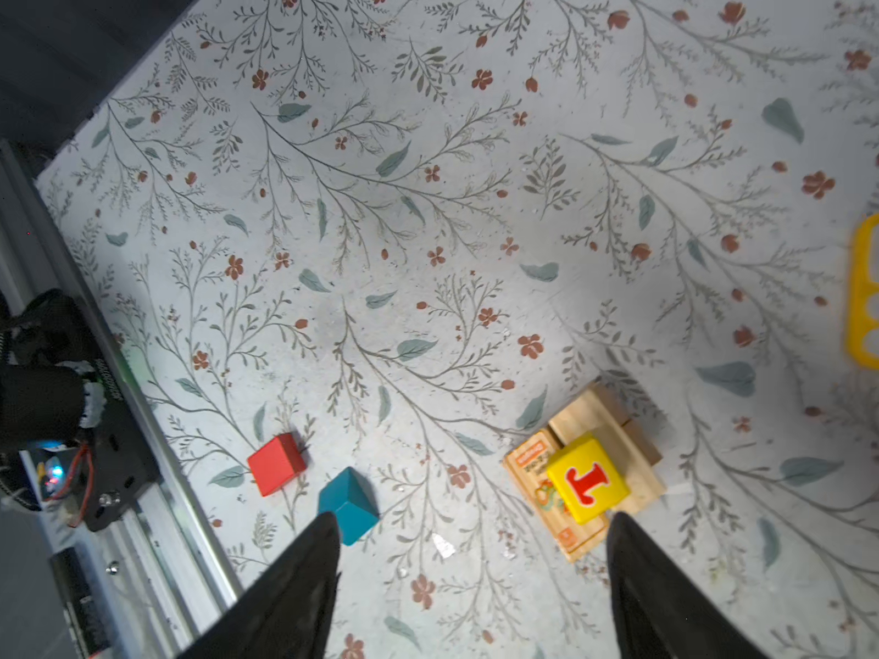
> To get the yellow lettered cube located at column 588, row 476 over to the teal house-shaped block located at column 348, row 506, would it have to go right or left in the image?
left
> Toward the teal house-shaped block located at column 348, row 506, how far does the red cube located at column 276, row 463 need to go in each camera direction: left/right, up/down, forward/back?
5.8cm to the right; 2.0cm down; 2.0cm back
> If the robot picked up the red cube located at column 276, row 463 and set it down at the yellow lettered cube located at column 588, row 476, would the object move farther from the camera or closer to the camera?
closer
